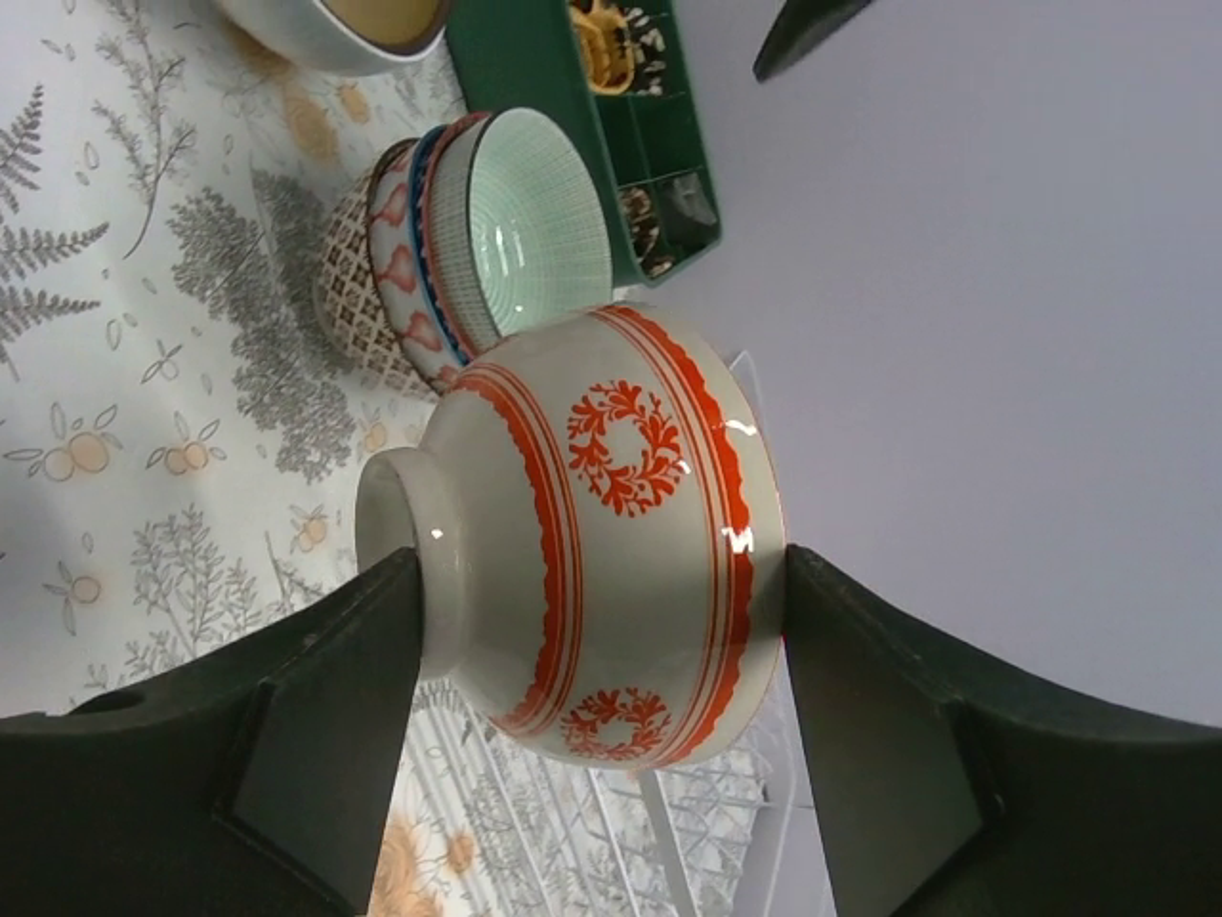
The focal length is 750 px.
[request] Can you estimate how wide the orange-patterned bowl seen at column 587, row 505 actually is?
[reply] 75 mm
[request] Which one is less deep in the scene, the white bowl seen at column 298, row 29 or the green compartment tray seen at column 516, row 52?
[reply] The white bowl
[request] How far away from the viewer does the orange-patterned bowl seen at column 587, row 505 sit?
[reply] 133 mm
